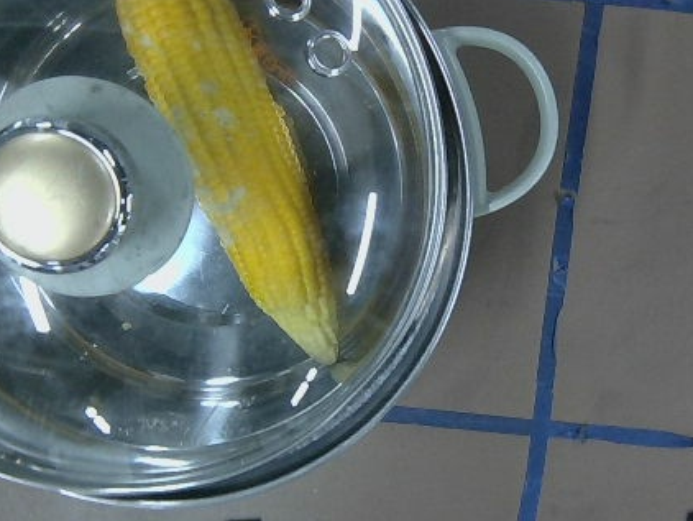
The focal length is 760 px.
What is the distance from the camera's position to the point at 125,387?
36.3 cm

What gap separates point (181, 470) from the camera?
0.998 feet

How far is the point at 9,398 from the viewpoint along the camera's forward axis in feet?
1.067

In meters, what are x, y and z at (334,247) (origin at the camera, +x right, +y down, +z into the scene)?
(-0.006, -0.006, 0.365)

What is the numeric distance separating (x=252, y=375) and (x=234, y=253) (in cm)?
7.2

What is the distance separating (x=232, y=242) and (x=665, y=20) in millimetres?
252

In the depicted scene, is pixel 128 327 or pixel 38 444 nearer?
pixel 38 444

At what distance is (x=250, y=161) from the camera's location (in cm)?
31.9

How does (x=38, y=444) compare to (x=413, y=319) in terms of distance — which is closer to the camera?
(x=413, y=319)

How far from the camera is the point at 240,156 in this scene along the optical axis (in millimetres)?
318

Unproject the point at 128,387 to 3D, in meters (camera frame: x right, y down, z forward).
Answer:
(-0.100, 0.059, 0.364)

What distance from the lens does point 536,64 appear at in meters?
0.280

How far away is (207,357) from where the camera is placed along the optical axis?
0.383 meters

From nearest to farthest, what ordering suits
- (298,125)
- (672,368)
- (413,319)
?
(413,319)
(298,125)
(672,368)

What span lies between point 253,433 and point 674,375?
239 mm

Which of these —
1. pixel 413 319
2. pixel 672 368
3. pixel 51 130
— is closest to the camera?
pixel 51 130

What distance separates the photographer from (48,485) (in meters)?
0.301

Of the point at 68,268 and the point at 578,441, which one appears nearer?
the point at 68,268

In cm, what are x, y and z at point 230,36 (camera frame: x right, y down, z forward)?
(-4.7, -9.2, 32.0)

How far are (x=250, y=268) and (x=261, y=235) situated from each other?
1.6 centimetres

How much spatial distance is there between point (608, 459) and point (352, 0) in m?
0.287

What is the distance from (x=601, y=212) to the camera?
0.403 metres
